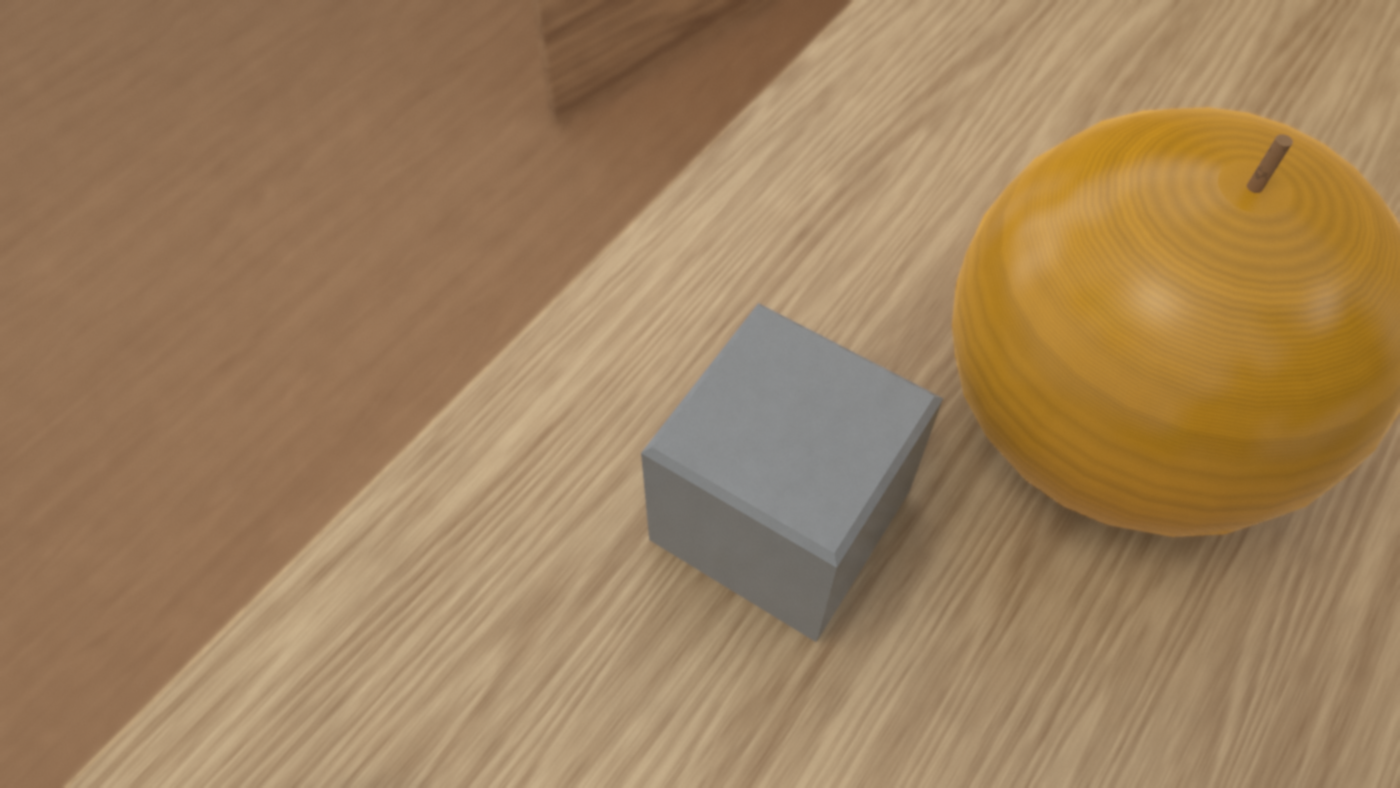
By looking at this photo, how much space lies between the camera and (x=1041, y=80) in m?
0.290

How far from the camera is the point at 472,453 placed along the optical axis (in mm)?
229

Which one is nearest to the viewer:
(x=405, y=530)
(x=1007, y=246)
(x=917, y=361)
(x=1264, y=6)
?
(x=1007, y=246)

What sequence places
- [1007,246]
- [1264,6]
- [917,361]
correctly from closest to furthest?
1. [1007,246]
2. [917,361]
3. [1264,6]

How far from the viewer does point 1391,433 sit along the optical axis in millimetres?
231

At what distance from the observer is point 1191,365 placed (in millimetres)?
166

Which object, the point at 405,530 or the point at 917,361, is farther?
the point at 917,361

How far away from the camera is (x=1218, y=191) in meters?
0.171

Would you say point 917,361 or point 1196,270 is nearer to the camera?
point 1196,270

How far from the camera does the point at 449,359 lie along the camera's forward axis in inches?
43.95

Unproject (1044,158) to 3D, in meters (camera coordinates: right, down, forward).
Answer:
(0.063, -0.043, 0.197)

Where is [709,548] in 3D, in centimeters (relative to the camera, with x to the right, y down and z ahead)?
(0.2, 2.9, 20.1)

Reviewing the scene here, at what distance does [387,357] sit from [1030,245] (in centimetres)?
101.0

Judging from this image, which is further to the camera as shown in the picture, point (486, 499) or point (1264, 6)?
point (1264, 6)

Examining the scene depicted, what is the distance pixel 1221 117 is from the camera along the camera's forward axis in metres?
0.185

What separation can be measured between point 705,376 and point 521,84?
1.224 metres

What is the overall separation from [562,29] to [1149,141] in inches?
43.33

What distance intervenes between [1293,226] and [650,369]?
128mm

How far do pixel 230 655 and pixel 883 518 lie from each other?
127 mm

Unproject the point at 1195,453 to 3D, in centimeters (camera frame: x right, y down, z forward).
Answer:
(7.9, 0.9, 17.1)

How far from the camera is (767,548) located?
0.608 ft

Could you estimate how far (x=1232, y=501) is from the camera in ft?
0.581
